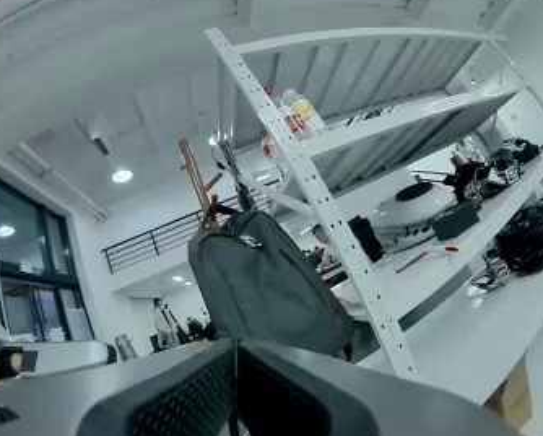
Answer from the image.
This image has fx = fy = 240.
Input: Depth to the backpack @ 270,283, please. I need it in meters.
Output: 0.526m
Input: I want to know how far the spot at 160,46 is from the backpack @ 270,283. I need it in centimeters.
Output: 160.0cm
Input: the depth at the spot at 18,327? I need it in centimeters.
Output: 242.5cm
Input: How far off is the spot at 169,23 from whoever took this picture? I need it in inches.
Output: 50.6in
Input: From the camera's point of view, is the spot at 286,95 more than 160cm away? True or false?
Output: false
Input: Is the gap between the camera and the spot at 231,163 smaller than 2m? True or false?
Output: true
